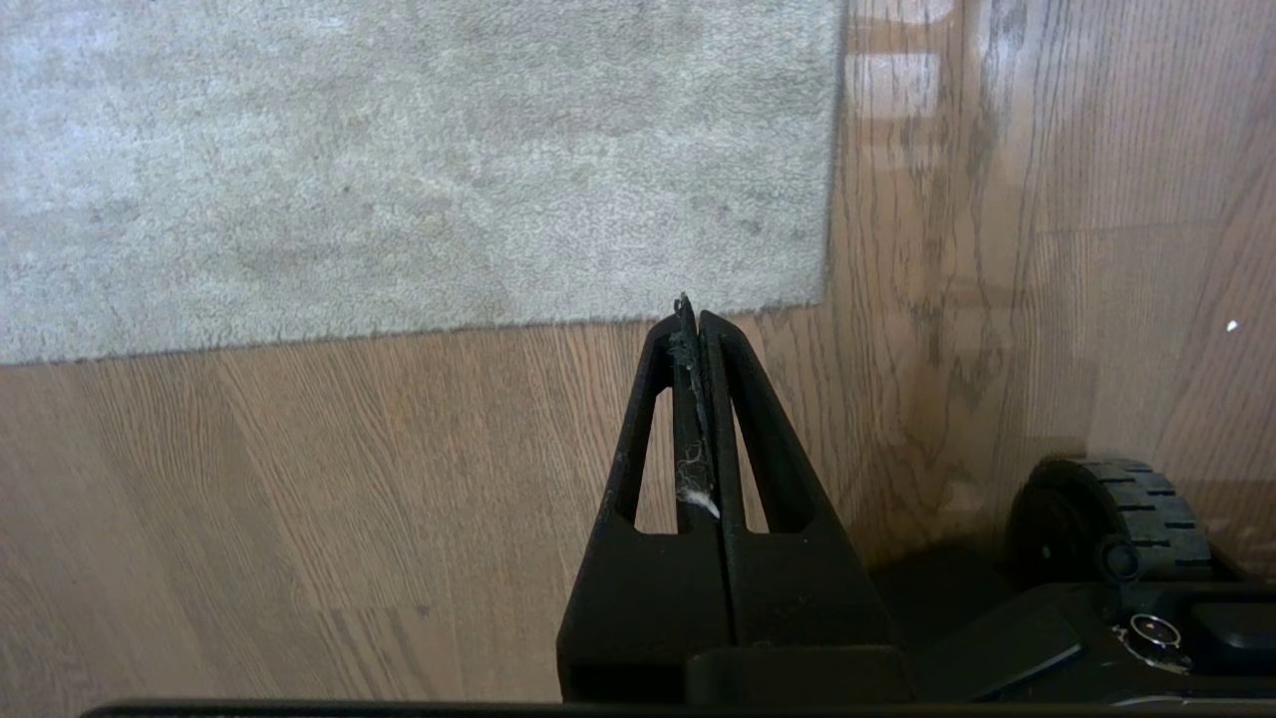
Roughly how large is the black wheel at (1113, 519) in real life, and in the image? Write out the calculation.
True span ≈ 13.5 cm
Endpoints: (1008, 522), (1194, 517)
Span in pixels = √((1194 − 1008)² + (522 − 517)²) = 186 px
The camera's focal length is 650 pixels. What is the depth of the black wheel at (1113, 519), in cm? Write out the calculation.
Depth = focal length × true span / span in pixels = 650 × 13.5 / 186 = 47.2 cm
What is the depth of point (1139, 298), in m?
0.48
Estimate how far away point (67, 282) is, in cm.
49.3
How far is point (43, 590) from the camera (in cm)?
63.2
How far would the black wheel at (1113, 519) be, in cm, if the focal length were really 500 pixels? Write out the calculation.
Depth = focal length × true span / span in pixels = 500 × 13.5 / 186 = 36.3 cm
